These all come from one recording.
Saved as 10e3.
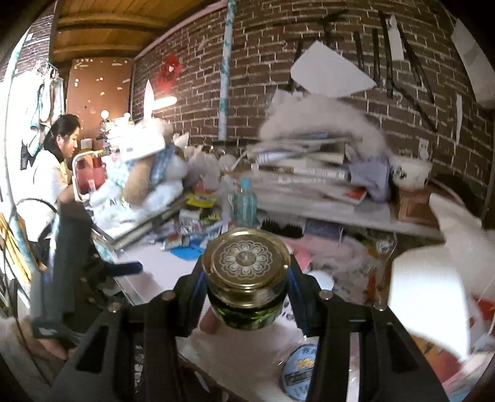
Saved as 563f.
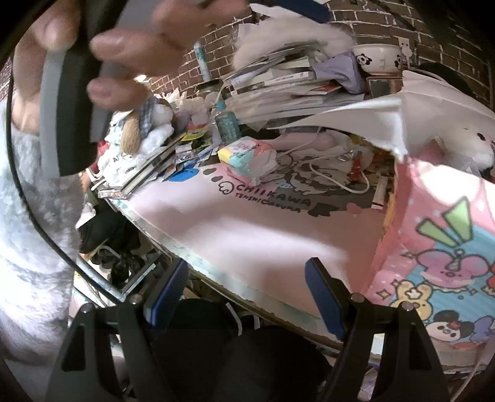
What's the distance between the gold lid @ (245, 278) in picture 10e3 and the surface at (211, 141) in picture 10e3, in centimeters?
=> about 93.6 centimeters
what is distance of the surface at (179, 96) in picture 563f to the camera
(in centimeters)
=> about 83.1 centimeters
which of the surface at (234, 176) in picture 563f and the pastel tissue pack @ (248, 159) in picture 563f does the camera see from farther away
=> the surface at (234, 176) in picture 563f
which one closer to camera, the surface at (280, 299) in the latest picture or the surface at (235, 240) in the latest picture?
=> the surface at (280, 299) in the latest picture
